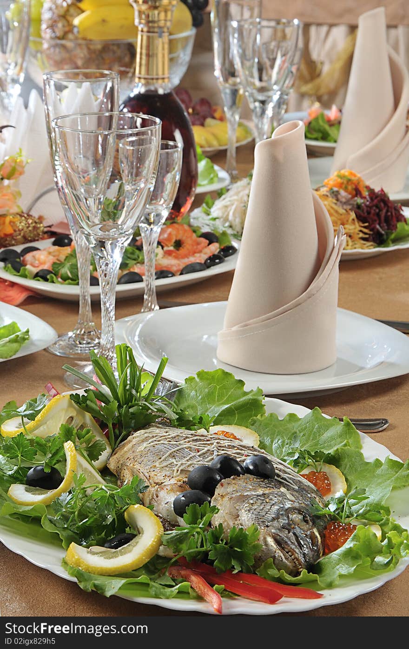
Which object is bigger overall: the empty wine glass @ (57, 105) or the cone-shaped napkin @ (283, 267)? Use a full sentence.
In the comparison of the empty wine glass @ (57, 105) and the cone-shaped napkin @ (283, 267), the larger is the empty wine glass.
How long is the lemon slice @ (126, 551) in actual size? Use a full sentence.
The longest visible dimension of the lemon slice @ (126, 551) is 2 inches.
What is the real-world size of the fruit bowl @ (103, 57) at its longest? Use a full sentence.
Based on the photo, the length of the fruit bowl @ (103, 57) is estimated at 8 inches.
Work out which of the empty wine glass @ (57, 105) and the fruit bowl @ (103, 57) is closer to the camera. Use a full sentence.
When the empty wine glass @ (57, 105) and the fruit bowl @ (103, 57) are compared by distance to the camera, the closer is the empty wine glass.
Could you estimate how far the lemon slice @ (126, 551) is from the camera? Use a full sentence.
The lemon slice @ (126, 551) is at a depth of 29 inches.
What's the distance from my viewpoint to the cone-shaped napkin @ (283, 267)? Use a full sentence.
The camera is separated from the cone-shaped napkin @ (283, 267) by 39 inches.
